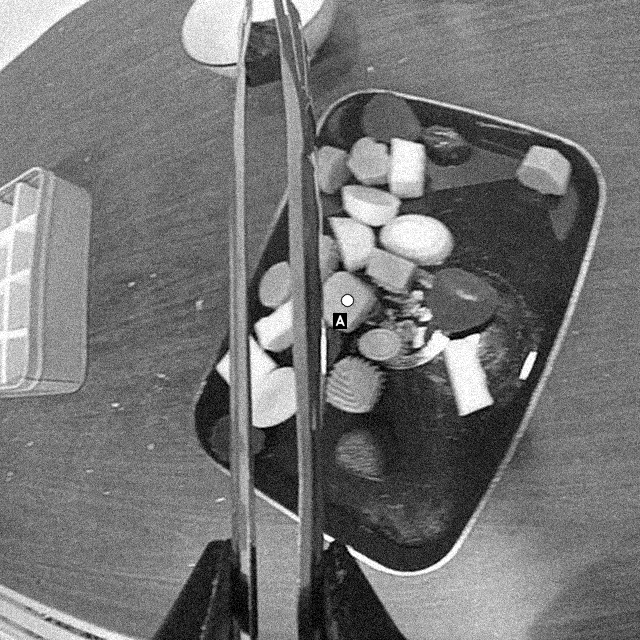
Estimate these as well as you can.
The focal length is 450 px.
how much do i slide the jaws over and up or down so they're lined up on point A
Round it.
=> right by 4cm, up by 0cm
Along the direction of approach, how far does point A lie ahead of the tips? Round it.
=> roughly 15cm
